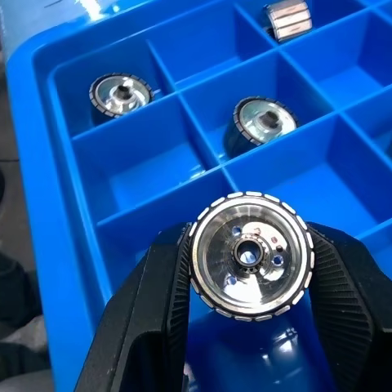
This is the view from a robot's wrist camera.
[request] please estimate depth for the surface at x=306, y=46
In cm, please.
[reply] 16.3 centimetres
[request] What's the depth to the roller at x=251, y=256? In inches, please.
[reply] 3.7 inches
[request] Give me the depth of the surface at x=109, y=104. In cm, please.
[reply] 17.1 centimetres
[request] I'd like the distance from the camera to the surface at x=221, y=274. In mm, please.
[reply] 92 millimetres
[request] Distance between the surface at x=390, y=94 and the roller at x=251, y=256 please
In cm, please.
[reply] 10.4 centimetres
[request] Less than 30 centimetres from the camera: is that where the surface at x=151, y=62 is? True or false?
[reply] True
